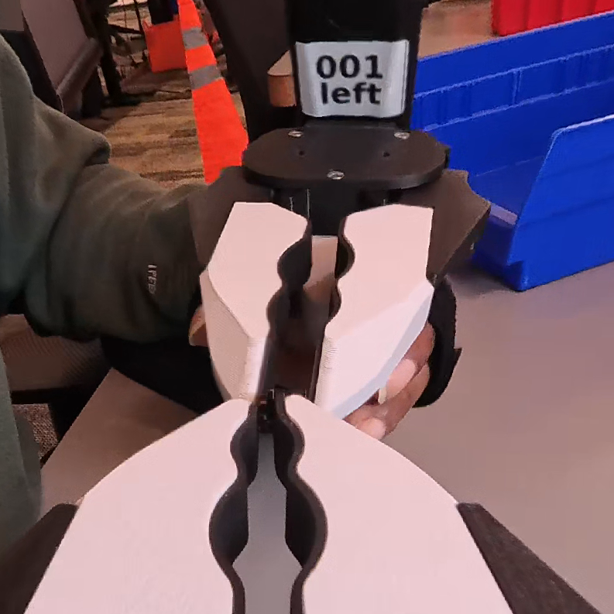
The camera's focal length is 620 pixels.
Report the depth value at pixel (163, 171). (in centimetres) Just the number.
=> 316.0
Estimate how far from the lens pixel (200, 382) is. (in centimetres) Just the number.
=> 34.9
what is distance of pixel (71, 595) to the camera
(in centimetres) Just the number.
=> 7.2
Looking at this photo, what's the depth of pixel (229, 255) in centimetres? Just the number.
=> 19.4
Can you see whether pixel (5, 135) or pixel (513, 40) is farther from the camera?
=> pixel (513, 40)
Give me the range from the camera to pixel (205, 526). (in centimetres) Just the number.
=> 8.5
